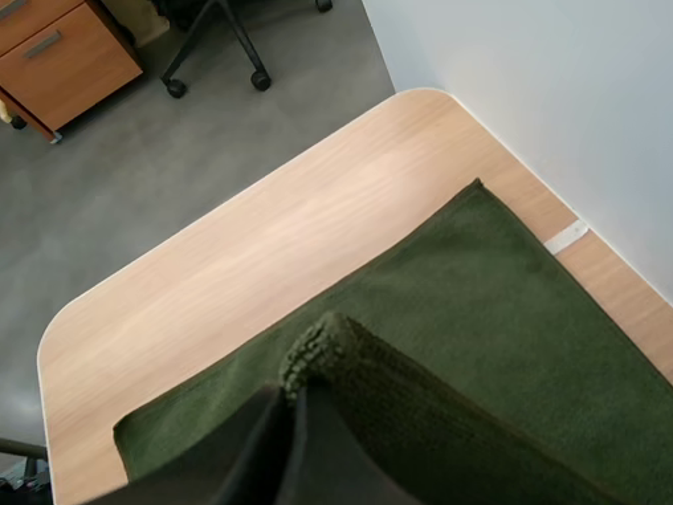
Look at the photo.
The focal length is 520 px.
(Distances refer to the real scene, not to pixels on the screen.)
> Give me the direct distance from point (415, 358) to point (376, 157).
About 19.2 cm
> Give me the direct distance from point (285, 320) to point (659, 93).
About 28.8 cm
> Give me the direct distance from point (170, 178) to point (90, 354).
About 127.3 cm
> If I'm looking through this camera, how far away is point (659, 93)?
About 21.2 cm
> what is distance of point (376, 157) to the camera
About 45.7 cm
